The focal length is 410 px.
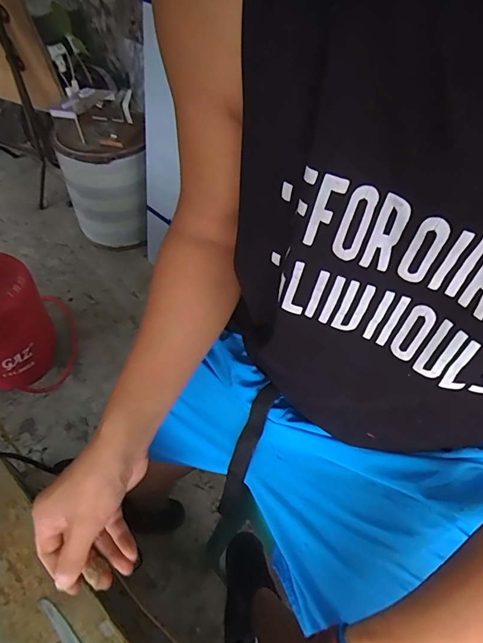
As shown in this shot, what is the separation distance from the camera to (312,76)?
204 mm

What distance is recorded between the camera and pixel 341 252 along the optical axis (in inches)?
10.20

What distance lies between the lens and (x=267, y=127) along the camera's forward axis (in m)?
0.241

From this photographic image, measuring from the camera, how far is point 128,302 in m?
1.674

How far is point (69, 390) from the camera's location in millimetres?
1381

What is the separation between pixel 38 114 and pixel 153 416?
2168 millimetres

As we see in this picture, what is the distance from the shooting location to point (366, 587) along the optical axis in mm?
398

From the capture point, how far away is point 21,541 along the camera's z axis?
44.0cm

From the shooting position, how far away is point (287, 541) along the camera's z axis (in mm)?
455

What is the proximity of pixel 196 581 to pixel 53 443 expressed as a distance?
58.5cm

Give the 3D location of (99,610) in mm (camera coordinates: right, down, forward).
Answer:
(-139, 284, 407)

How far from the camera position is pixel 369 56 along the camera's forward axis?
0.183m

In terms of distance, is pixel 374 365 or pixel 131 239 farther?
pixel 131 239

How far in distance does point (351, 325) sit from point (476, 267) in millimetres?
91

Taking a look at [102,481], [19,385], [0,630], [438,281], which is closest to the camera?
[438,281]

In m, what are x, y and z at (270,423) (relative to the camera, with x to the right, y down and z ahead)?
(0.032, 0.114, 0.458)

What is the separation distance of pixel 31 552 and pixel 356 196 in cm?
46.9

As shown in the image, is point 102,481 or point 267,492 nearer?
point 102,481

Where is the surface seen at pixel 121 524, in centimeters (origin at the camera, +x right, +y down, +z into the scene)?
(-11.7, 19.9, 40.4)

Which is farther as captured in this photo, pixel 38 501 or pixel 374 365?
pixel 38 501

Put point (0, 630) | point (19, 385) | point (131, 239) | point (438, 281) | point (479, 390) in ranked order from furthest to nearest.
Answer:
point (131, 239) → point (19, 385) → point (0, 630) → point (479, 390) → point (438, 281)

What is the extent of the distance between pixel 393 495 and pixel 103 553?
290 millimetres

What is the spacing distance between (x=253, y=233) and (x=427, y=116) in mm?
155
